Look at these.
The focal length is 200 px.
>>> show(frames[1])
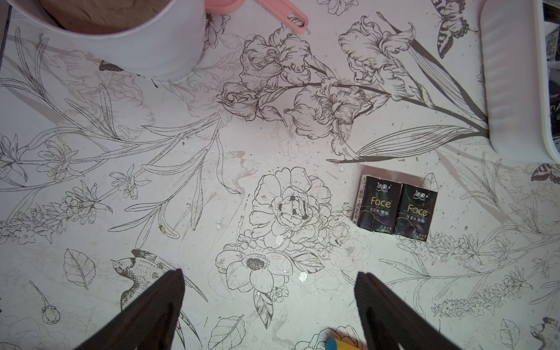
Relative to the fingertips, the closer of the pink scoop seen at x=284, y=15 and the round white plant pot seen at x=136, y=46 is the round white plant pot.
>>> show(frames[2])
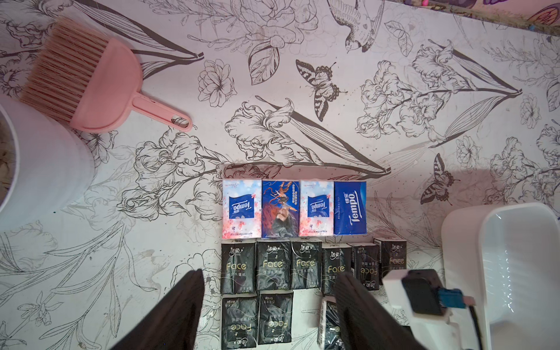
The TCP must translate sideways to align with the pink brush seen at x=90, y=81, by 230mm to the left.
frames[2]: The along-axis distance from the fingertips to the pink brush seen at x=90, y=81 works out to 210mm.
